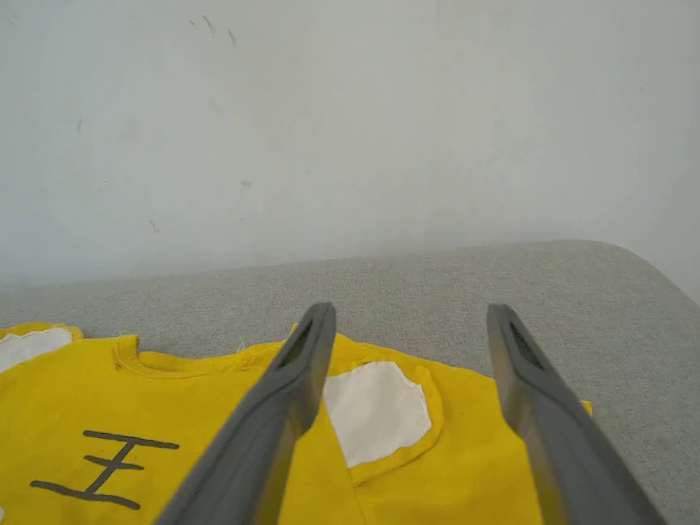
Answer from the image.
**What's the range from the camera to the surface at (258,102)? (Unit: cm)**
41.9 cm

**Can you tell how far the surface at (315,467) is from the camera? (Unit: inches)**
8.7 in

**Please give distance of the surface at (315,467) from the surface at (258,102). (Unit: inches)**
13.5 in

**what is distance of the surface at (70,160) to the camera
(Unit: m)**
0.467 m

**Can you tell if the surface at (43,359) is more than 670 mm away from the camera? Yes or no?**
no

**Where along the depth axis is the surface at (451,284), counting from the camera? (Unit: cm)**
35.6 cm

